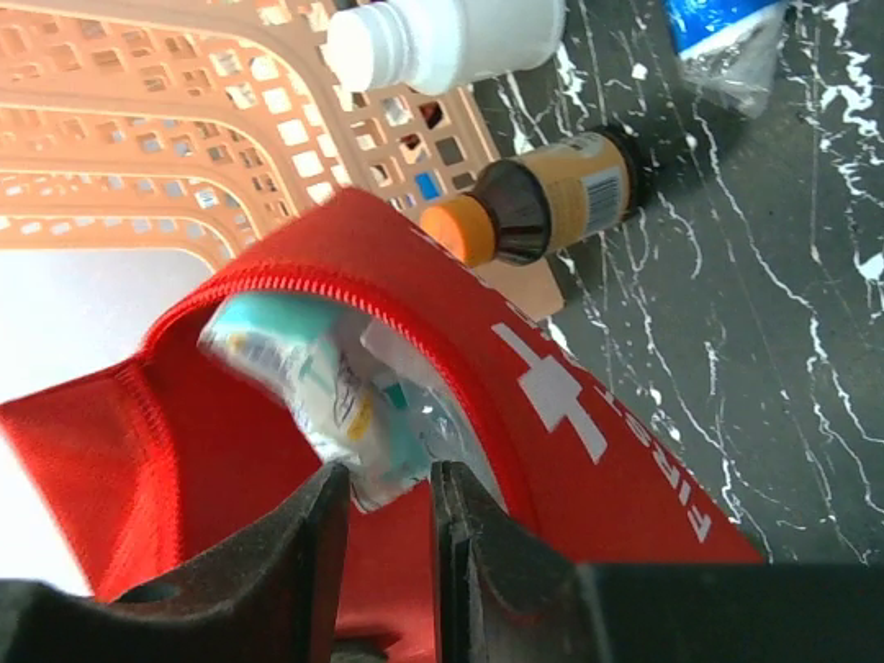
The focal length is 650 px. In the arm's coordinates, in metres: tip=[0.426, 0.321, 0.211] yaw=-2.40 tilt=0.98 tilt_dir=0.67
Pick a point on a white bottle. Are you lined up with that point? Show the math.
White bottle: pixel (434, 48)
Spot straight below the gripper: (388, 471)
Gap right in the picture ≈ -0.142 m (measured in the arm's xy plane; from this camera angle, the point appears right of the landing spot)
Gap up in the picture ≈ 0.032 m
Picture right, in the arm's axes = (cos(yaw), sin(yaw)) = (cos(-2.40), sin(-2.40)) = (-0.737, -0.675)
Picture up, in the arm's axes = (-sin(yaw), cos(yaw)) = (0.675, -0.737)
Move = gap right × picture right + gap up × picture up = -0.142 × (-0.737, -0.675) + 0.032 × (0.675, -0.737) = (0.126, 0.072) m
Goal = tip + move = (0.426, 0.321) + (0.126, 0.072) = (0.552, 0.393) m
Distance to move = √(0.126² + 0.072²) = 0.145 m
Lined up (within 0.02 m)? 0.145 ≥ 0.02, so no
